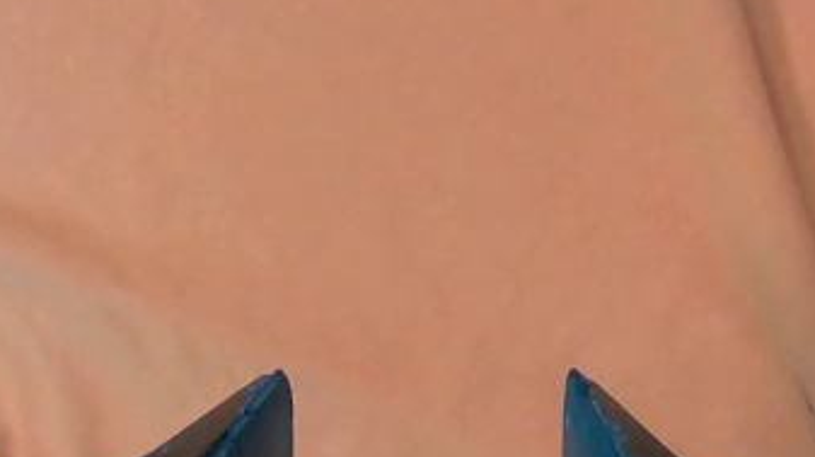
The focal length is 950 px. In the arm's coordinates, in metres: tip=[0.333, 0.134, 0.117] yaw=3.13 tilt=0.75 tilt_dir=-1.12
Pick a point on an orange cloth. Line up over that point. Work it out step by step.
Orange cloth: at (741, 64)
Spot straight below the gripper: (596, 275)
Offset right in the picture ≈ 0.033 m
Offset up in the picture ≈ 0.052 m
Picture right, in the arm's axes = (cos(yaw), sin(yaw)) = (cos(3.13), sin(3.13)) = (-1.000, 0.012)
Picture up, in the arm's axes = (-sin(yaw), cos(yaw)) = (-0.012, -1.000)
Move = offset right · picture right + offset up · picture up = 0.033 · (-1.000, 0.012) + 0.052 · (-0.012, -1.000) = (-0.034, -0.052) m
Target = tip + move = (0.333, 0.134) + (-0.034, -0.052) = (0.299, 0.082) m
Distance to move = √((-0.034)² + (-0.052)²) = 0.062 m
Lined up to begin with (within 0.02 m)? 0.062 ≥ 0.02, so no
